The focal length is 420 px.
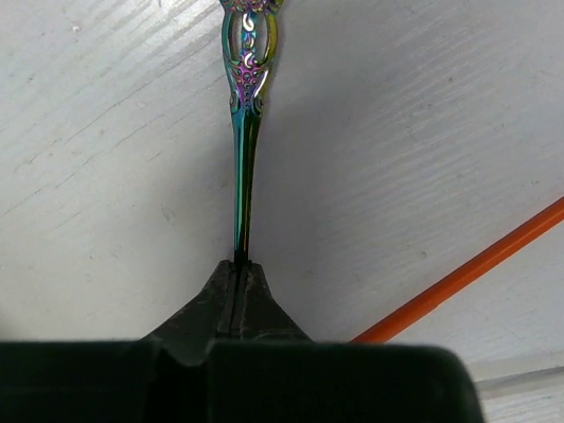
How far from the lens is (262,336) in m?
0.08

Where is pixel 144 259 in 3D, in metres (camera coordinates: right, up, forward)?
(-0.051, -0.018, 0.152)

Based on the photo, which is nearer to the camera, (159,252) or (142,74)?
(142,74)

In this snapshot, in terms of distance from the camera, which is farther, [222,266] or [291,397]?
[222,266]

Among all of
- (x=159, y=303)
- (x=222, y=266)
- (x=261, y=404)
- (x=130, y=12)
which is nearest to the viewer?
(x=261, y=404)

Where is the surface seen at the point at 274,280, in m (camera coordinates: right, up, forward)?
(-0.003, -0.026, 0.155)

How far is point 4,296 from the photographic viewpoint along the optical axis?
161mm

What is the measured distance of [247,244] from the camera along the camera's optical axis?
0.15m

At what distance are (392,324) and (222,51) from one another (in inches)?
4.60

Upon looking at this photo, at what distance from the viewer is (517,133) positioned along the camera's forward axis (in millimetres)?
129

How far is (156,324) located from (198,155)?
0.08 meters

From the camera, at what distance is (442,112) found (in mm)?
127

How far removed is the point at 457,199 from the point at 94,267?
13.2cm

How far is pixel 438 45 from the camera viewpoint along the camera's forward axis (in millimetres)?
118

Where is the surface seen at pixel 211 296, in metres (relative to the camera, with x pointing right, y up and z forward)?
(-0.018, -0.022, 0.106)

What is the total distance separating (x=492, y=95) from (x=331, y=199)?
0.06 metres

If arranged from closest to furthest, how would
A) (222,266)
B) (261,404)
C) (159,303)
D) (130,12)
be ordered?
(261,404) → (130,12) → (222,266) → (159,303)

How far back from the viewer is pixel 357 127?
0.13 m

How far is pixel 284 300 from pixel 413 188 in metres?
0.06

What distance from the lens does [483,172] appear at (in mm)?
135

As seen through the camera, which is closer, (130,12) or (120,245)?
(130,12)

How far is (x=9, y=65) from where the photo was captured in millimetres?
121

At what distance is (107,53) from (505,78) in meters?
0.11
